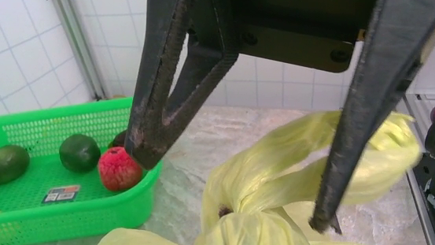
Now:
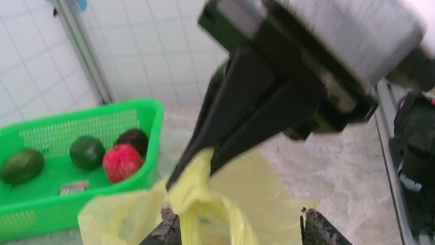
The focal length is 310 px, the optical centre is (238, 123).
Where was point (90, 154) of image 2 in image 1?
[83, 155]
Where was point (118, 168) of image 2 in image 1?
[115, 174]
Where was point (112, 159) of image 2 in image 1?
[108, 163]
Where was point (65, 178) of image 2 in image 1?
[53, 180]
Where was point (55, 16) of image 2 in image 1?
out of view
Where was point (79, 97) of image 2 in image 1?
[70, 89]
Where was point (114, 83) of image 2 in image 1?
[109, 77]
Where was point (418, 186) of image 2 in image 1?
out of view
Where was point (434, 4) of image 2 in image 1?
moved
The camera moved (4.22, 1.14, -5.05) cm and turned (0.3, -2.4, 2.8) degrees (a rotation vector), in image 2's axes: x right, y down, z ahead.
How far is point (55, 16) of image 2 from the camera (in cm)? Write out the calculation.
Match in image 1: out of view, so can't triangulate
Estimated depth: about 76.5 cm
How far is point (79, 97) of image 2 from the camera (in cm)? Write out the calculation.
Match in image 1: (70, 89)
Lens distortion: small
Corrected for the turn = (70, 89) rotated by (-0.3, 2.4, -2.8) degrees = (85, 99)
Disparity in x = 85 - 79 = 6 px, too small to triangulate
Estimated depth: about 84.6 cm
